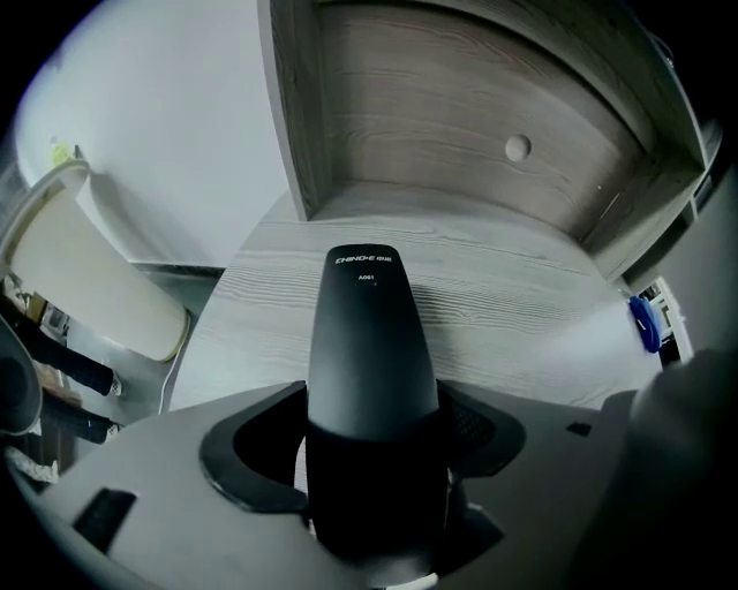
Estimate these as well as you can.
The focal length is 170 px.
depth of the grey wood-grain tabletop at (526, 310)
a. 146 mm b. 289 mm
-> a. 146 mm
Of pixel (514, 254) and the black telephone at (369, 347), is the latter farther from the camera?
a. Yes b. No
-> b. No
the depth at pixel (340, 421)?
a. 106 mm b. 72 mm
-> b. 72 mm
